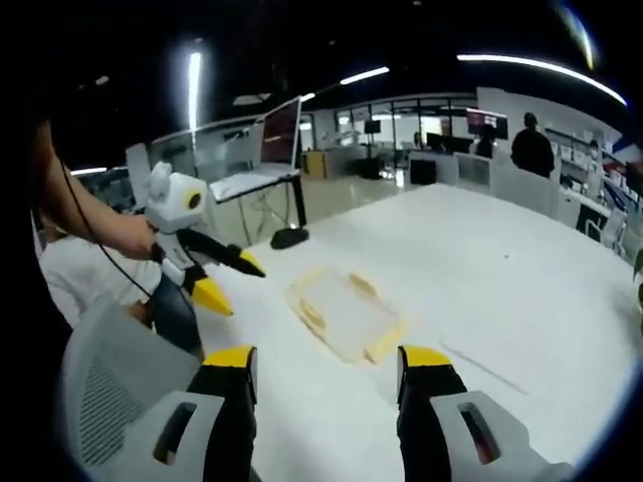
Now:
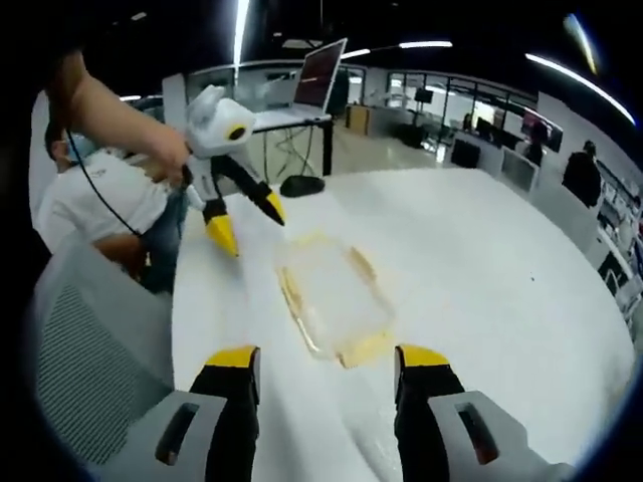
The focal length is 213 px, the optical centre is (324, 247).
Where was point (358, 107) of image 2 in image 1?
[313, 153]
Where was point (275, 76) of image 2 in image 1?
[230, 136]
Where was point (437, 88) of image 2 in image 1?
[383, 116]
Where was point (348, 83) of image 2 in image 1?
[300, 131]
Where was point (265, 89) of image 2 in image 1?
[224, 151]
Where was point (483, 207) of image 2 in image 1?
[448, 214]
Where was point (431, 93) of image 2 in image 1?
[378, 122]
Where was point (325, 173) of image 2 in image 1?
[302, 223]
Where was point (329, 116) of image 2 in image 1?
[298, 171]
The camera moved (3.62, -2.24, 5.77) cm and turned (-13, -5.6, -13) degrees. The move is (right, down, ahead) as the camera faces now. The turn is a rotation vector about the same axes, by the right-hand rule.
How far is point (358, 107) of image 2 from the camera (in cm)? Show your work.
Match in image 1: (313, 153)
Lens distortion: too large to triangulate
Estimated depth ≈ 386.7 cm
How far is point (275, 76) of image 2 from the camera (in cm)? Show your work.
Match in image 1: (230, 136)
Lens distortion: too large to triangulate
Estimated depth ≈ 370.2 cm
